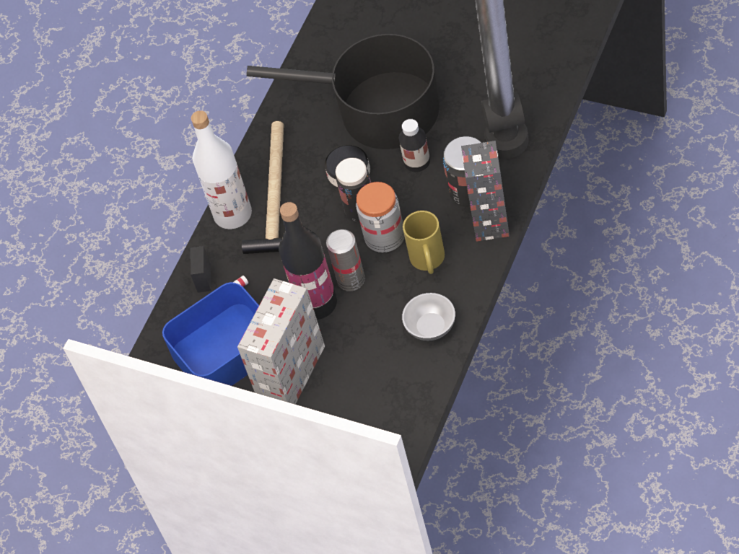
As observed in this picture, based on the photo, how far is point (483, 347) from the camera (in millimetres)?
4235

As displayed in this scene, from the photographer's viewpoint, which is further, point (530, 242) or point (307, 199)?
point (530, 242)

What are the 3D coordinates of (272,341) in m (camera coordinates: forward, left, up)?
(3.282, 0.167, -0.111)

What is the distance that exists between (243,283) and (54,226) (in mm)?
1148

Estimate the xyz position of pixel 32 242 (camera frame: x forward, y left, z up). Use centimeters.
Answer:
(457.7, 80.9, 8.2)

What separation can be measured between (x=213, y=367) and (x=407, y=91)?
0.709m

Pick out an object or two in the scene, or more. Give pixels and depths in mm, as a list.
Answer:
- box (282, 343): 3297 mm

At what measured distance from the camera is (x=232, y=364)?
343.2cm

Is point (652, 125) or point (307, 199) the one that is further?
point (652, 125)

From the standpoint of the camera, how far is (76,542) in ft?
13.483

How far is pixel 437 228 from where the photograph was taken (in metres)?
3.484

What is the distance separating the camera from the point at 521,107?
3584 millimetres

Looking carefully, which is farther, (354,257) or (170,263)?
(170,263)

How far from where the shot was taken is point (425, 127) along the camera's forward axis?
3.717 m

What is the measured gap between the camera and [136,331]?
4.392 m

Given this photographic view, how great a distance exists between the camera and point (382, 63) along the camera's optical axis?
3806 millimetres

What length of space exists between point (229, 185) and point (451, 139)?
459mm

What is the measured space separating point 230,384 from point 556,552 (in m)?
0.875
